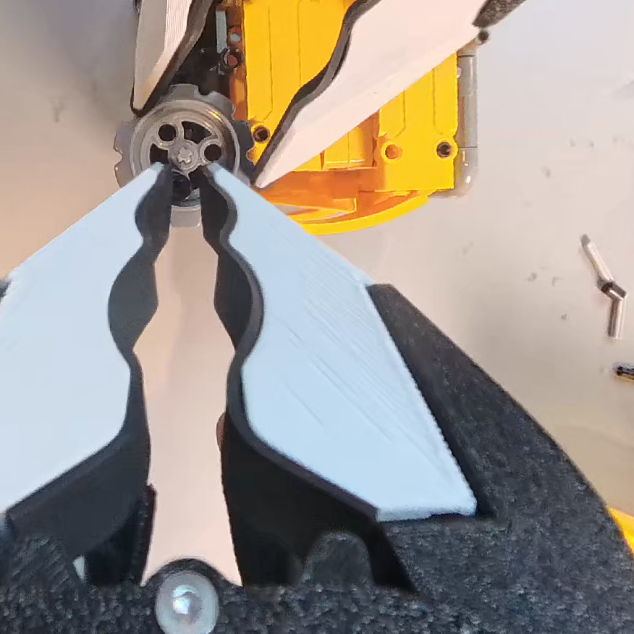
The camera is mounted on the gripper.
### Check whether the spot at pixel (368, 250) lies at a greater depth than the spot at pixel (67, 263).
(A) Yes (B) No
A

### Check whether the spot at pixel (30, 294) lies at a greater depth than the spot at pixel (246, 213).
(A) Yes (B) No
B

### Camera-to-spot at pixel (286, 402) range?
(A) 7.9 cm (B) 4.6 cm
A

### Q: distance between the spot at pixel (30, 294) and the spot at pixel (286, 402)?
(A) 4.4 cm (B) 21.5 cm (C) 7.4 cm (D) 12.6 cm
A

